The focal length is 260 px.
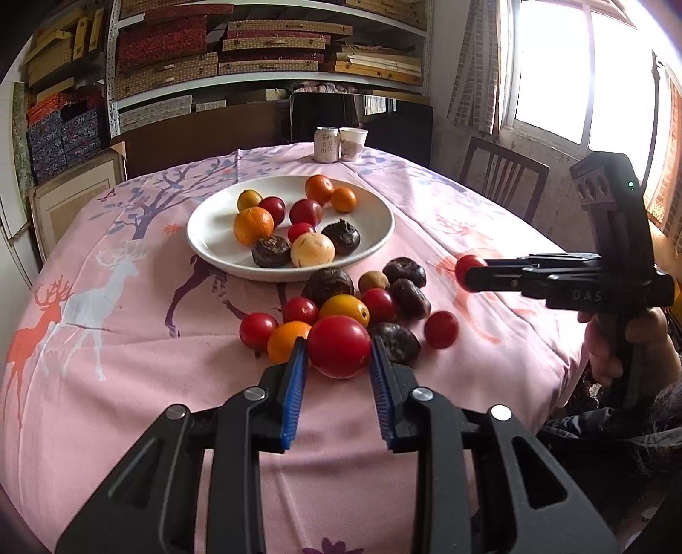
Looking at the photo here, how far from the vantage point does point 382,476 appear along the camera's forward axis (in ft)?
0.384

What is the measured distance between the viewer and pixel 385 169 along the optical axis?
22.62 inches

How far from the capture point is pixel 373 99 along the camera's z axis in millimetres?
1236

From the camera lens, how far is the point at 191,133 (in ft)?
3.213

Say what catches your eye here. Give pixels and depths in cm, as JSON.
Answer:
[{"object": "red tomato", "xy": [339, 345], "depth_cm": 10.8}, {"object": "chair", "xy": [503, 178], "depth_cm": 82.3}, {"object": "drink can", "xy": [326, 144], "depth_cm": 58.6}, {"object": "white plate", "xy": [213, 238], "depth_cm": 29.6}, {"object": "paper cup", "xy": [353, 142], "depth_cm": 59.5}]

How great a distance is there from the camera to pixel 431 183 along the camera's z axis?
51.9 centimetres

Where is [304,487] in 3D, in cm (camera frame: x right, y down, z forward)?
(-1.8, 11.4, 11.1)

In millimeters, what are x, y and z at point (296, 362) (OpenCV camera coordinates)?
(-16, 32, 98)

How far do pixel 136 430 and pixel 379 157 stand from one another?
0.734m

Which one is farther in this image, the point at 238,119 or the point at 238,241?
the point at 238,119

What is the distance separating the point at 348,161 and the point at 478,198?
334mm

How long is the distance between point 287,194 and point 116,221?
33.8 centimetres

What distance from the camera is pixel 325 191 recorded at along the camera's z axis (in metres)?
0.365

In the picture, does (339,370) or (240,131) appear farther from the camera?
(240,131)

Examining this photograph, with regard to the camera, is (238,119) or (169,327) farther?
(238,119)

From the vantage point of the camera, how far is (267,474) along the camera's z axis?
0.117m

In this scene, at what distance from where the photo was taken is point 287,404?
2.94 inches

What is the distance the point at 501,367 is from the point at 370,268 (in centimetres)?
16.9
